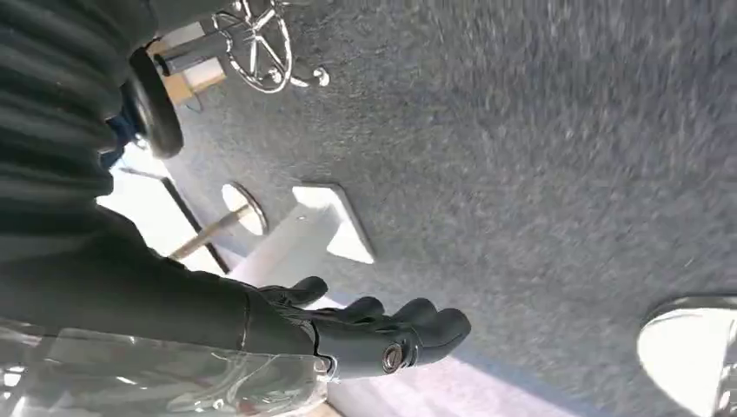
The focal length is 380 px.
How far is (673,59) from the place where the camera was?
0.455 meters

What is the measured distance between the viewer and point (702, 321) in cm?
61.3

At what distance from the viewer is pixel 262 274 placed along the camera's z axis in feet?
3.562

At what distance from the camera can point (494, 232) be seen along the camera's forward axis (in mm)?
834

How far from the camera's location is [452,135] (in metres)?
0.754

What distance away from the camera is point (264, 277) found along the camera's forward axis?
108.2cm

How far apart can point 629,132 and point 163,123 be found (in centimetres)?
77.8

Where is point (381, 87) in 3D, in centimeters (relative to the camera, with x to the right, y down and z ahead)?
(2.8, -26.6, 80.6)

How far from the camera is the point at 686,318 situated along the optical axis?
62.8 cm

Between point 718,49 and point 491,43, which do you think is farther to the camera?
point 491,43

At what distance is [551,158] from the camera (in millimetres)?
639

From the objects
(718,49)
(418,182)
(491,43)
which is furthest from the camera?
(418,182)

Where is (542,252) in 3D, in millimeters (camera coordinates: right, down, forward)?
(360, 85, 776)

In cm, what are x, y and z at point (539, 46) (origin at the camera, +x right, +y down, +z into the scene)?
(24.8, -24.1, 54.5)

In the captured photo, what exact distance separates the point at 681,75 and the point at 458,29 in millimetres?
312

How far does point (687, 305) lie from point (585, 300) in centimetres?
17.5

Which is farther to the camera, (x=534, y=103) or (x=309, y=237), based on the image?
(x=309, y=237)

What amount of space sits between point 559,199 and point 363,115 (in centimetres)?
46.9

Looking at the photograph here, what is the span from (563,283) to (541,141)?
13.20 inches

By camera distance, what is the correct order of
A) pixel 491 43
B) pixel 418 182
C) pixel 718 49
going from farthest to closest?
1. pixel 418 182
2. pixel 491 43
3. pixel 718 49

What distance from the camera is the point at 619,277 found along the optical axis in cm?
68.9

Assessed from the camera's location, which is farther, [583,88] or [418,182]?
[418,182]

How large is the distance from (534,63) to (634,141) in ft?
0.594
